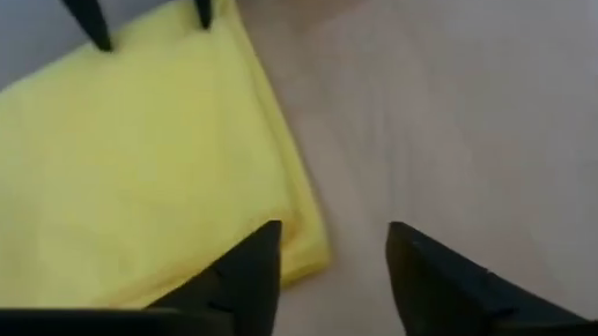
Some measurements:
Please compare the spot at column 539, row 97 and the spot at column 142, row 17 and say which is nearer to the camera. the spot at column 539, row 97
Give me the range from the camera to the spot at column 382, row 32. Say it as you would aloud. sixteen centimetres
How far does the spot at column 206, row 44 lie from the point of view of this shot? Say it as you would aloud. nineteen centimetres
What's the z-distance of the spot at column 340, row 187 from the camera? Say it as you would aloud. fifteen centimetres
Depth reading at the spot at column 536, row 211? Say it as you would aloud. thirteen centimetres
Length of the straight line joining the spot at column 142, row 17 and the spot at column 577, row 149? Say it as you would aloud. twenty-two centimetres
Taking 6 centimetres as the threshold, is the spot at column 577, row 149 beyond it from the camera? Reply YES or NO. YES
